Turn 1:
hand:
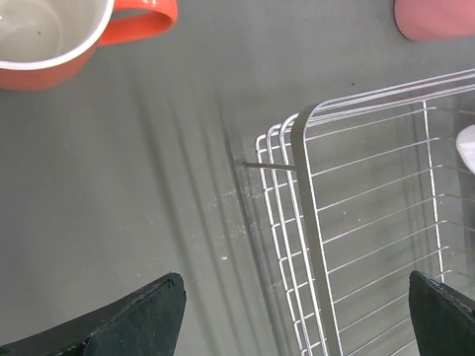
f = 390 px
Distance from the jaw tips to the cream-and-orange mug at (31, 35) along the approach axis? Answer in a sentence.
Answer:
Ignoring sideways offset, the cream-and-orange mug at (31, 35) is ahead of the fingertips along the tool axis by 15.4 cm.
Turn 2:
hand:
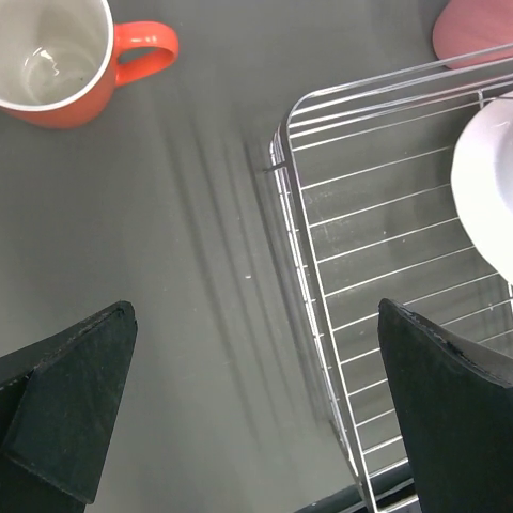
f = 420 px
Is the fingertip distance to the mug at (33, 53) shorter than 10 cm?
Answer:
No.
